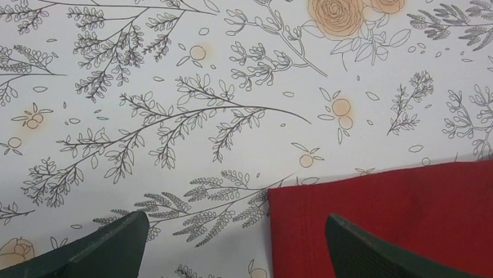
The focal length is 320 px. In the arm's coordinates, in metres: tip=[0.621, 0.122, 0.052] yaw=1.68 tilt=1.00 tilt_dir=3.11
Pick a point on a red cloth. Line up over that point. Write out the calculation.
Red cloth: at (441, 211)
Going straight down, the gripper lands at: (222, 219)
Offset right in the picture: about 0.144 m
Offset up in the picture: about 0.005 m
Picture right, in the arm's axes = (cos(yaw), sin(yaw)) = (cos(1.68), sin(1.68)) = (-0.109, 0.994)
Picture up, in the arm's axes = (-sin(yaw), cos(yaw)) = (-0.994, -0.109)
Move = offset right * picture right + offset up * picture up = 0.144 * (-0.109, 0.994) + 0.005 * (-0.994, -0.109) = (-0.021, 0.143) m
Goal = tip + move = (0.621, 0.122) + (-0.021, 0.143) = (0.600, 0.265) m
Length of the move = sqrt((-0.021)^2 + 0.143^2) = 0.145 m
Lined up before the move (within 0.02 m)? 0.145 >= 0.02, so no
